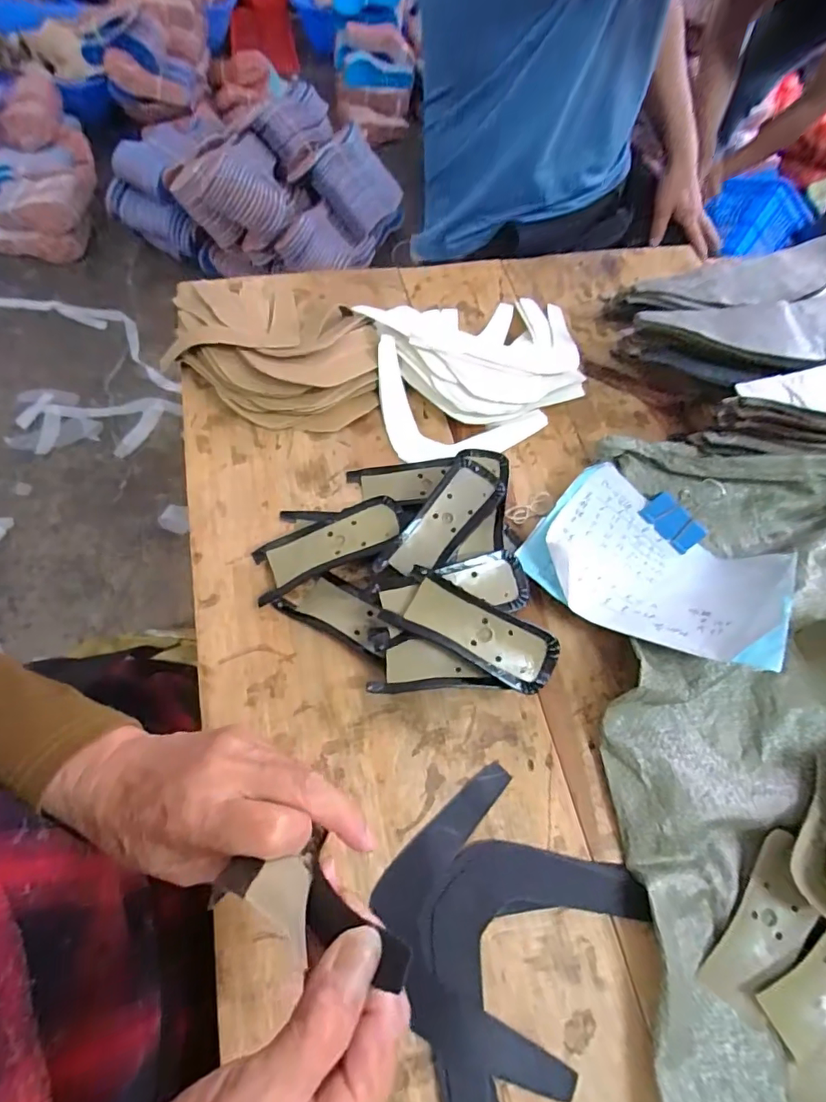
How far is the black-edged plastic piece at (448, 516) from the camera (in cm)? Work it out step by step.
Edge pixels: (470, 456), (378, 572)
Real size ≈ 11.4 cm
Size in pixels = √((470 − 378)² + (572 − 456)²) = 148 px
Focal length ≈ 520 px
Distance from the camera = focal length × real size ÷ size in pixels = 520 × 11.4 ÷ 148 = 40.1 cm
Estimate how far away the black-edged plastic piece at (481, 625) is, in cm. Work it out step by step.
Edge pixels: (382, 590), (549, 678)
Real size ≈ 13.1 cm
Size in pixels = √((549 − 382)² + (678 − 590)²) = 189 px
Distance from the camera = focal length × real size ÷ size in pixels = 520 × 13.1 ÷ 189 = 36.0 cm
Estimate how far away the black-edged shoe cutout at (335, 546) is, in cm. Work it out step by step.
Edge pixels: (259, 597), (401, 531)
Real size ≈ 12.1 cm
Size in pixels = √((401 − 259)² + (597 − 531)²) = 157 px
Distance from the camera = focal length × real size ÷ size in pixels = 520 × 12.1 ÷ 157 = 40.1 cm
